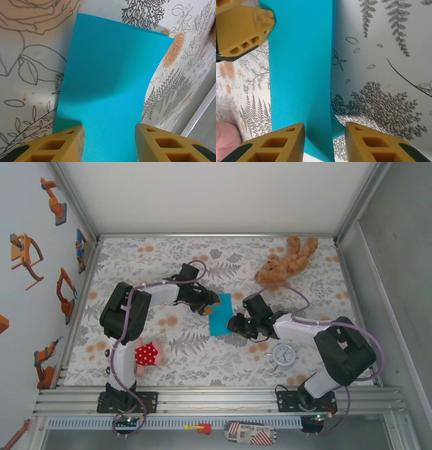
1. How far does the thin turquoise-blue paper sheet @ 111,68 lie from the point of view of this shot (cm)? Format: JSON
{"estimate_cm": 8.1}
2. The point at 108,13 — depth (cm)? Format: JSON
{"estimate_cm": 6.3}
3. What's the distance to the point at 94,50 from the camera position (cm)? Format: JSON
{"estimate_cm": 6.6}
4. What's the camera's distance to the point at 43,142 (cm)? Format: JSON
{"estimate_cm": 6.8}
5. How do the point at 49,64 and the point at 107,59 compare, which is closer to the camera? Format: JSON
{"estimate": "point at 49,64"}
